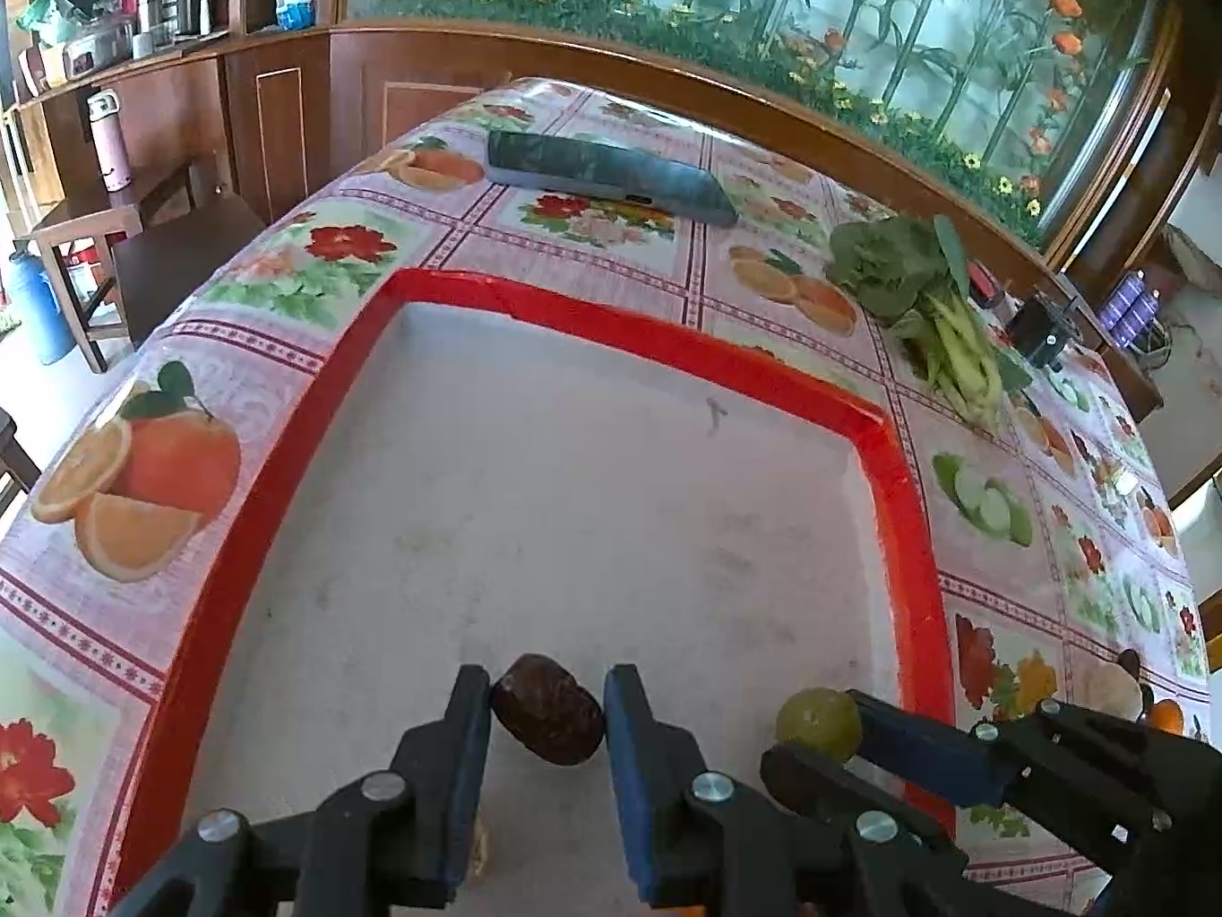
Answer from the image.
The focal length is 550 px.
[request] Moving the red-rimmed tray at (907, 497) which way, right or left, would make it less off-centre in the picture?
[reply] Left
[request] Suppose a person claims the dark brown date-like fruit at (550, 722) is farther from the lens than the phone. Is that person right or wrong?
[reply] Wrong
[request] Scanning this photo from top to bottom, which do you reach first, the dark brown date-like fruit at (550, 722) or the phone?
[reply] The phone
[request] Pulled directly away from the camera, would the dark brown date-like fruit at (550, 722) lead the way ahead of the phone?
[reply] No
